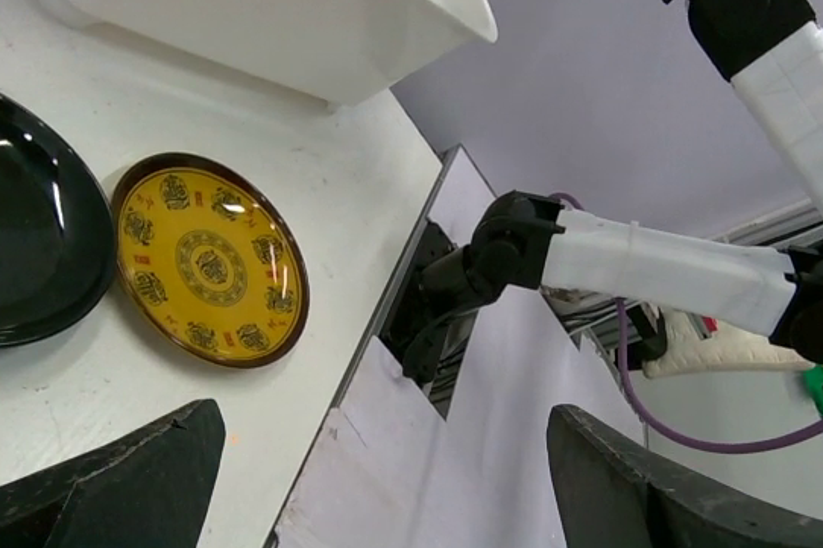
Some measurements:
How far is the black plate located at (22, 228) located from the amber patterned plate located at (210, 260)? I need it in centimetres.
Approximately 11.8 cm.
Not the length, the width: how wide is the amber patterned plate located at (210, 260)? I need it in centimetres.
Approximately 15.0 cm.
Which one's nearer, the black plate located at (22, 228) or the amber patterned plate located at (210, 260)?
The black plate.
